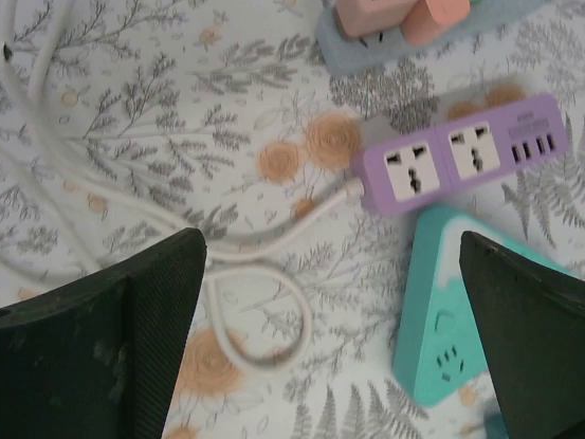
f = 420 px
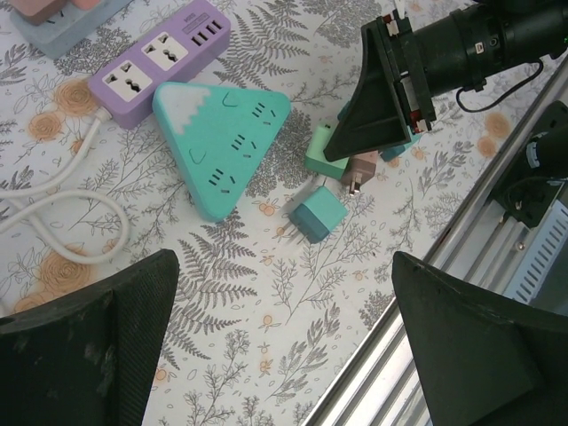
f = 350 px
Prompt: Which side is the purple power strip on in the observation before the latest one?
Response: right

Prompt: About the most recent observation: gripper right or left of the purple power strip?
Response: right

